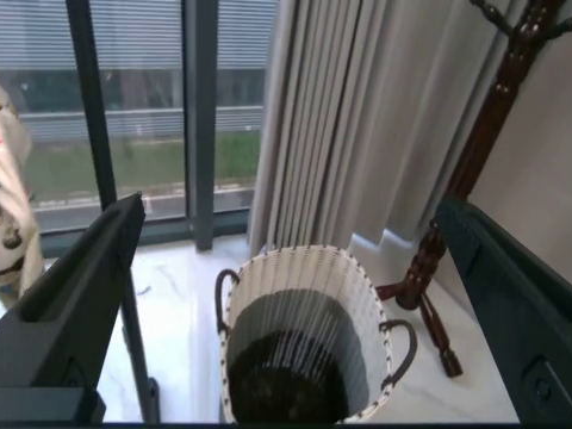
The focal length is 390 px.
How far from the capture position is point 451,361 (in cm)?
130.4

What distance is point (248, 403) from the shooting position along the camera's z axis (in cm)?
107.6

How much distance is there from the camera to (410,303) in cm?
138.4

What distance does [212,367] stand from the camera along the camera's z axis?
1226mm

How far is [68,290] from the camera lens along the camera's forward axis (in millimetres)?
138

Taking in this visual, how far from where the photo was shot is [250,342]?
112.1 centimetres

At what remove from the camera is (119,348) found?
1.165m

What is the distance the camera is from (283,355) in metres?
1.177

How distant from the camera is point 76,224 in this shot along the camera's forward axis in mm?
1430
